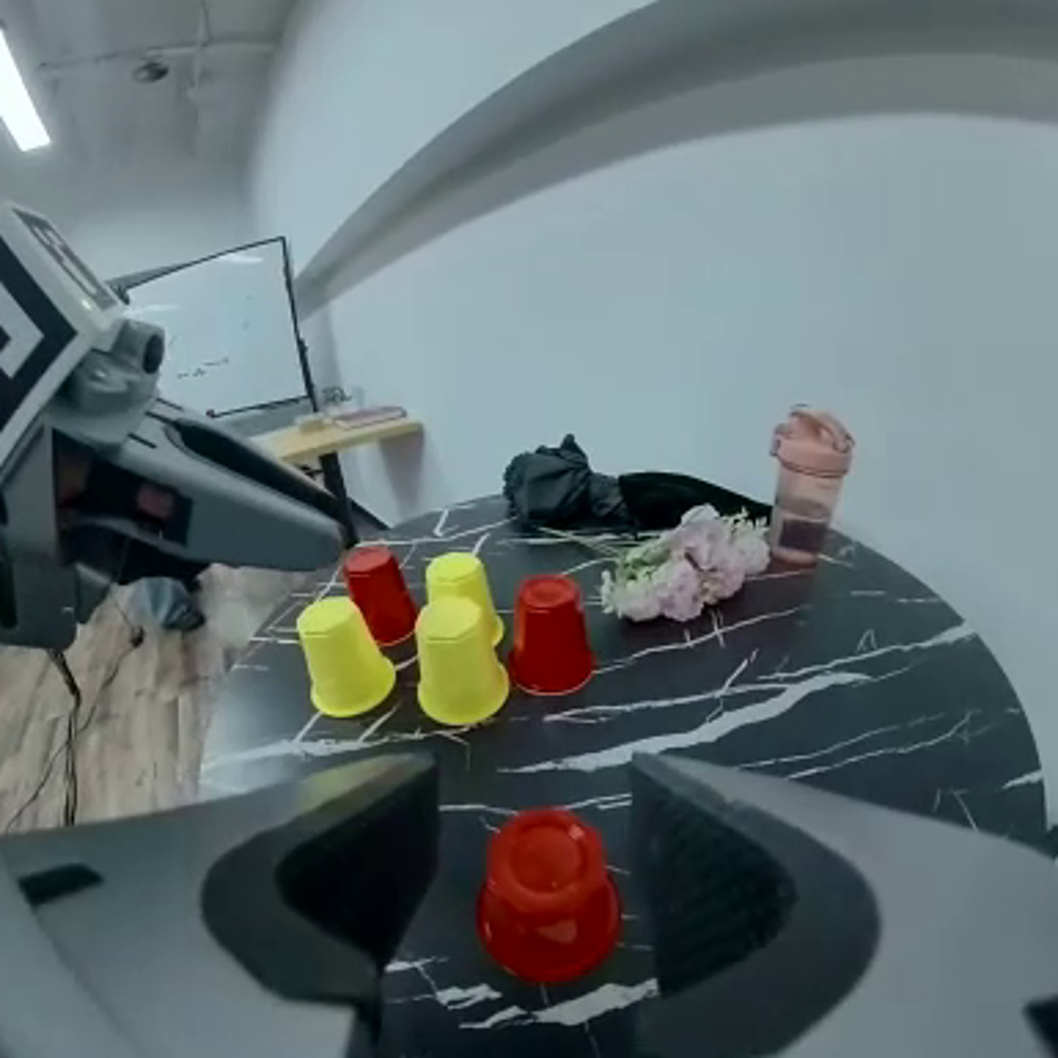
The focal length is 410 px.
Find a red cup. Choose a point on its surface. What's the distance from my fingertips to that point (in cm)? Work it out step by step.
Where the fingertips would meet: at (508, 750), depth ≈ 10.7 cm
Red cup: at (550, 649), depth ≈ 31.0 cm
Ahead = object depth - fingertip depth = 31.0 - 10.7 = 20.3 cm
Right of the fingertips ≈ 2.0 cm
Down from the fingertips ≈ 1.9 cm
Distance = √(ahead² + right² + down²) = √(20.3² + 2.0² + 1.9²) = 20.5 cm
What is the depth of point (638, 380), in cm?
74.9
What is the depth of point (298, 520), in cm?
15.3
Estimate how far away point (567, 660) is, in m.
0.316
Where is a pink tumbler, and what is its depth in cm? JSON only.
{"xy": [814, 449], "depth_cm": 41.2}
